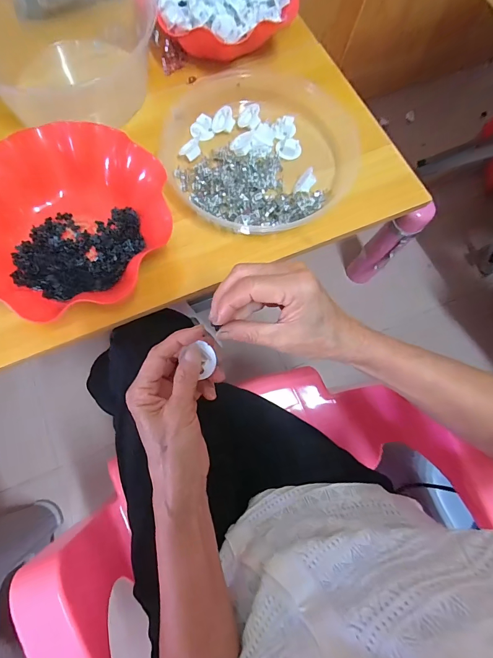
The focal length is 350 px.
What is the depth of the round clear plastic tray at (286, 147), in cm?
44.0
